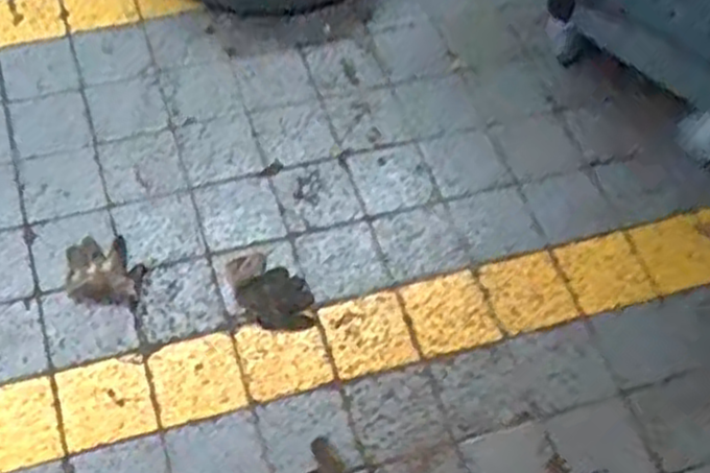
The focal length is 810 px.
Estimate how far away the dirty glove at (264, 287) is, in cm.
146.3
